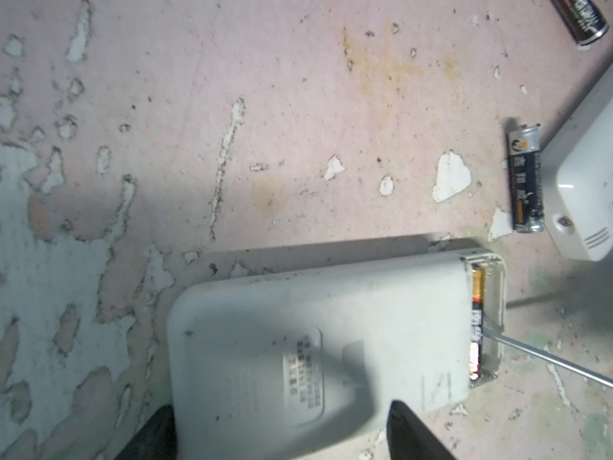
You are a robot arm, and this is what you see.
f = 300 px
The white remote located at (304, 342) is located 2.4 cm from the end effector's fingertips.
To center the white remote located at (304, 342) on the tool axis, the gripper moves 0.8 cm to the right and 2.1 cm up.
